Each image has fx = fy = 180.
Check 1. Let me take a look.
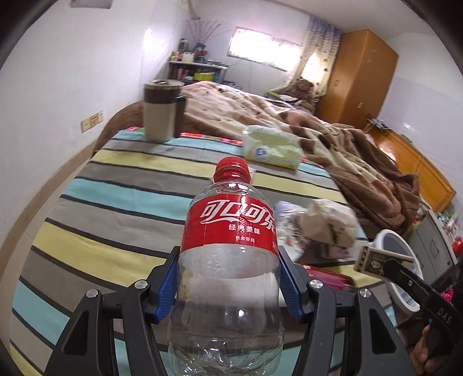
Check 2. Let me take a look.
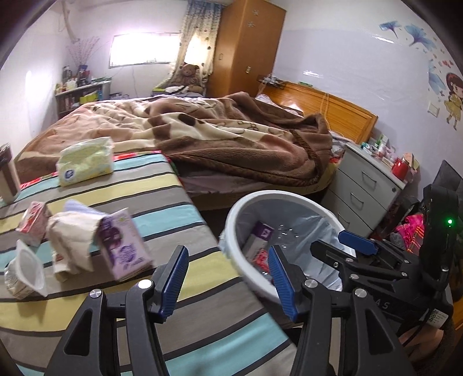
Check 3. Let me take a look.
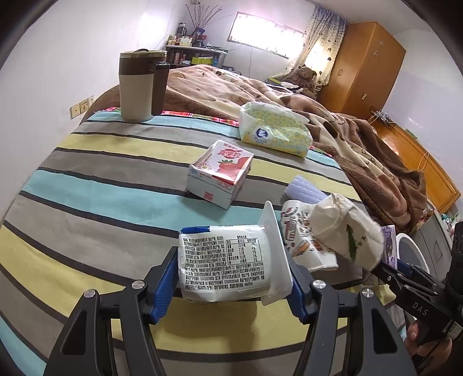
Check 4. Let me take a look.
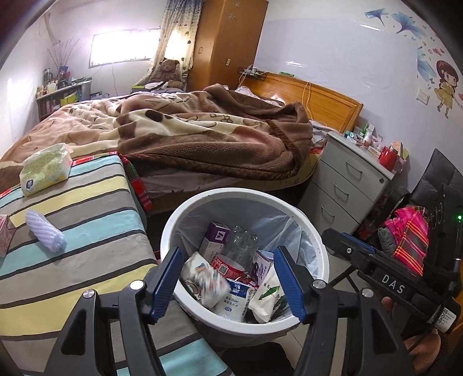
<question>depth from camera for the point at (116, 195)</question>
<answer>roughly 254 mm</answer>
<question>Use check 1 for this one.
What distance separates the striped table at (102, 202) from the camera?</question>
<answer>roughly 208 mm</answer>
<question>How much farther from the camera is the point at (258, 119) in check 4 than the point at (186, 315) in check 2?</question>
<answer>751 mm</answer>
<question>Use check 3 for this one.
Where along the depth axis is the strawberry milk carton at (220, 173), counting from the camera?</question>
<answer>roughly 170 mm</answer>
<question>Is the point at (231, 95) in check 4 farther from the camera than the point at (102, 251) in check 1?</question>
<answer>yes</answer>
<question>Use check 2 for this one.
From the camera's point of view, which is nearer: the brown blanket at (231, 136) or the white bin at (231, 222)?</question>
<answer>the white bin</answer>
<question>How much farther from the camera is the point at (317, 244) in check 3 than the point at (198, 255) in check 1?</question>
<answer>61 mm</answer>
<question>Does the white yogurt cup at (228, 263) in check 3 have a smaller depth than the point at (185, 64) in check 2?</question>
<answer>yes</answer>
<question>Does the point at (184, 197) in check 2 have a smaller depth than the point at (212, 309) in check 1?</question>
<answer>no</answer>
